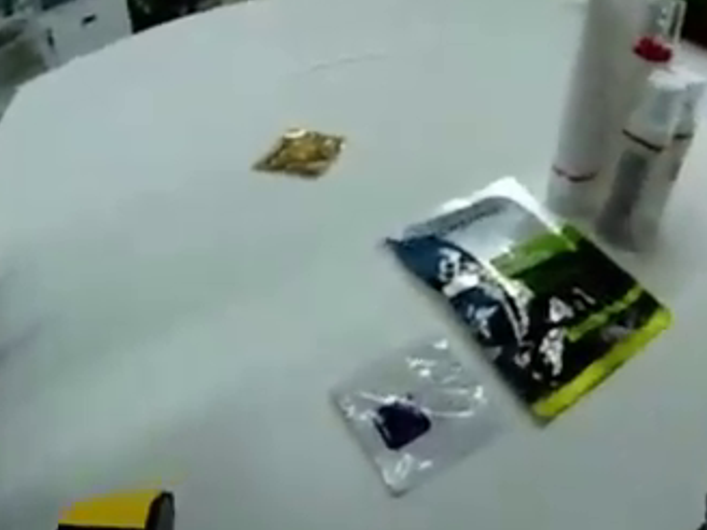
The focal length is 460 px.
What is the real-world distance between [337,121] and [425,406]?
0.301 meters

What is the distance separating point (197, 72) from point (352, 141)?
13.26 inches

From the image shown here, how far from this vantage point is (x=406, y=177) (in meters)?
0.349

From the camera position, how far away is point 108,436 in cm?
20.9

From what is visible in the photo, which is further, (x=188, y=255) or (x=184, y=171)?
(x=184, y=171)

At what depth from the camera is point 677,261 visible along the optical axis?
26.4 cm

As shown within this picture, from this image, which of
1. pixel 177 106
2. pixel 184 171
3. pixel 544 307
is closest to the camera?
pixel 544 307

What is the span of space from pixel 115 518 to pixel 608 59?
30.5cm

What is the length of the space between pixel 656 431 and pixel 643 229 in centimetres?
15.7

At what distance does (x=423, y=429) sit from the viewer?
0.662 feet

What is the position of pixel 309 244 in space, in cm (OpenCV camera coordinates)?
(-2.9, -1.4, 30.1)

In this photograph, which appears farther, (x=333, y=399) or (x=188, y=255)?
(x=188, y=255)

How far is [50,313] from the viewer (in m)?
0.276

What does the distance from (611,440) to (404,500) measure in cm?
10.5

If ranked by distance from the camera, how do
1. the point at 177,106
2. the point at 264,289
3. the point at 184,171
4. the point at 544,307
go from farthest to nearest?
1. the point at 177,106
2. the point at 184,171
3. the point at 264,289
4. the point at 544,307

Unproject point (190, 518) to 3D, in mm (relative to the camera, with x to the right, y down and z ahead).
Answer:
(-79, 112, 178)

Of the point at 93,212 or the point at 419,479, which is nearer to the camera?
the point at 419,479

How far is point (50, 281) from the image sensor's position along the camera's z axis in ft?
0.985

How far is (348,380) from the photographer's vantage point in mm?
225

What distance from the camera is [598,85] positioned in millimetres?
234

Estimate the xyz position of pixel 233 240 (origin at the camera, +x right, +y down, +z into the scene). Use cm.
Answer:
(-8.3, -1.8, 31.0)

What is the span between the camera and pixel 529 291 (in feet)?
0.819
